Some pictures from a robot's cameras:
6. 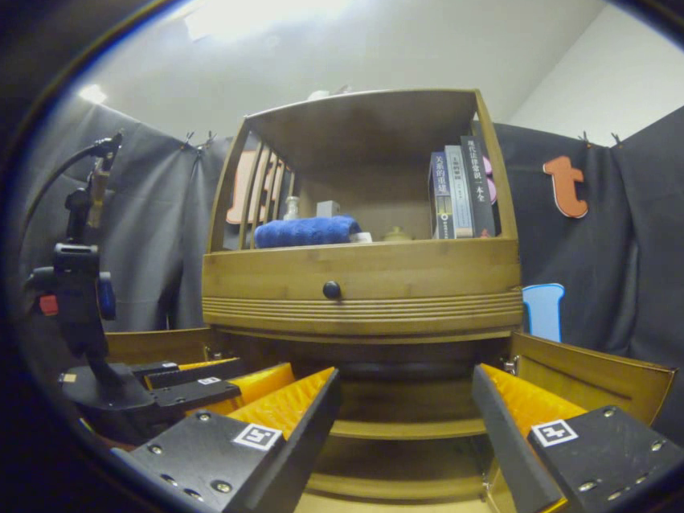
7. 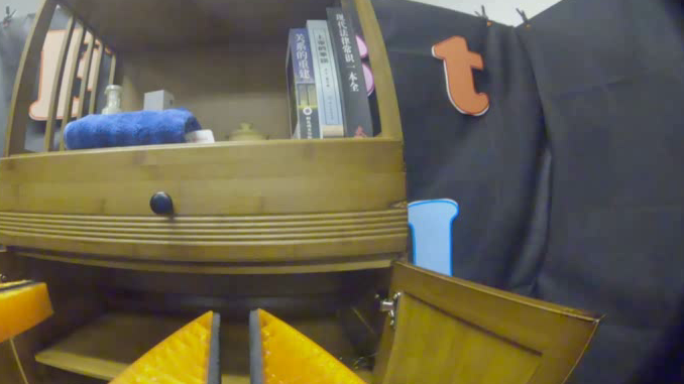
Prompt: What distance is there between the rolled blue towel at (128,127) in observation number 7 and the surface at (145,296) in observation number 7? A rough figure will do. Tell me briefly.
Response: I'd say 494 millimetres.

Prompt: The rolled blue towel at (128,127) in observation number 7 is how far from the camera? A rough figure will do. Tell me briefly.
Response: Looks like 308 millimetres.

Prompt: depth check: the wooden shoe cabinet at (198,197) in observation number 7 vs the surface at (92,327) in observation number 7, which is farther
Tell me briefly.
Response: I'd go with the surface at (92,327) in observation number 7.

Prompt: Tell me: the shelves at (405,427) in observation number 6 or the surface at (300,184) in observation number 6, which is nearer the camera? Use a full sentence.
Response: The shelves at (405,427) in observation number 6 is closer to the camera.

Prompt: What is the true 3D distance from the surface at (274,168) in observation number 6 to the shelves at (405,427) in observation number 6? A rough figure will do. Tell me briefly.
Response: About 803 millimetres.

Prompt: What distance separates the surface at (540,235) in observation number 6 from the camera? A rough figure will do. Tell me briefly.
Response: It's 636 millimetres away.

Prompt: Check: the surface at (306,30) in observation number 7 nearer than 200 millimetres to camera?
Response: no

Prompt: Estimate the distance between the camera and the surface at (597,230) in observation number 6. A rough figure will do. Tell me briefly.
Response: Approximately 559 millimetres.

